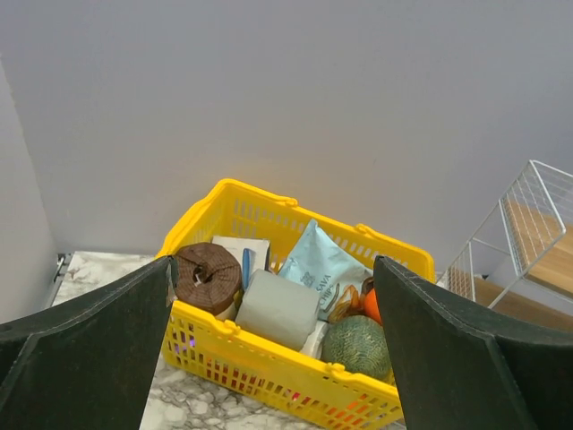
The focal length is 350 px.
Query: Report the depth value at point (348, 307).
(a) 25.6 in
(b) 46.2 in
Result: a
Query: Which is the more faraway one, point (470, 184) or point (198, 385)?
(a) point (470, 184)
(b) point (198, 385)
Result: a
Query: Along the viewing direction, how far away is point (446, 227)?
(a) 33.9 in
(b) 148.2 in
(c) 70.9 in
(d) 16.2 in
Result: a
